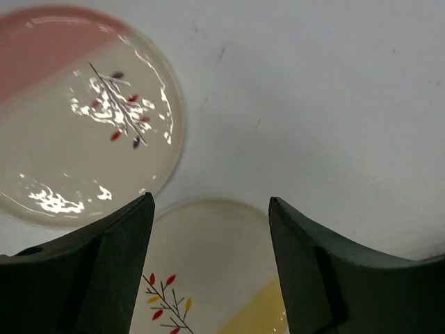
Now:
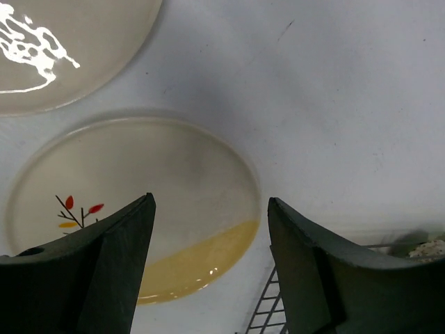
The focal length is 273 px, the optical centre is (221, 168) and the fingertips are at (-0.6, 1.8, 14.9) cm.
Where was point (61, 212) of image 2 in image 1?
[147, 289]
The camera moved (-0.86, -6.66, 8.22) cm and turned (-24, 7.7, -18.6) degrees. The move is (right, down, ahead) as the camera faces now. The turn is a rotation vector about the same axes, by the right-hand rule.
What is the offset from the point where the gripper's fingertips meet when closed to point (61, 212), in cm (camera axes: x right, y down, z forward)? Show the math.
Match in image 1: (147, 289)
Lens distortion: small
Corrected for the turn = (147, 289) rotated by (24, -7.7, 18.6) degrees = (97, 138)
Parallax in y = 138 - 212 = -74 px
Pixels from centre = 138 - 168 = -30 px
Depth = (focal length * move down - pixels from centre * move ahead) / parallax = (273 * (-6.66) - (-30) * 8.22) / (-74) = (-1818.18 - (-246.6)) / (-74) = -1571.58 / (-74) = 21.2 cm
Right of the camera: about -12.6 cm
Down from the camera: about 3.4 cm
From the fingertips = (right, down, depth) - fingertips = (-12.6, 3.4, 21.2) - (-0.6, 1.8, 14.9) = (-12.0, 1.6, 6.3) cm
Between the fingers? no
